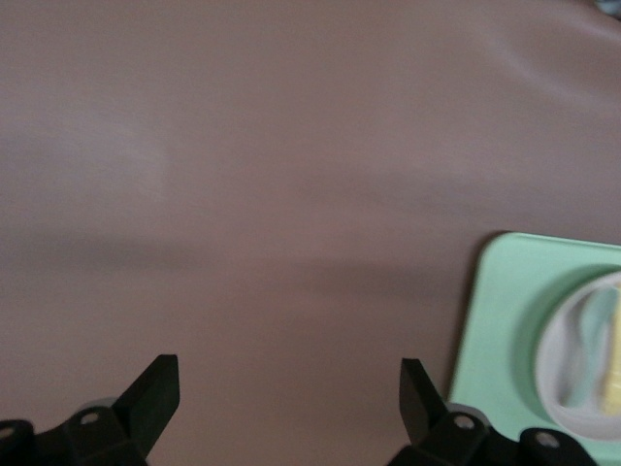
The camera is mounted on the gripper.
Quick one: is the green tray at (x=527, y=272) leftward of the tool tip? no
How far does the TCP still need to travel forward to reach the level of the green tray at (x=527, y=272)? 232 mm
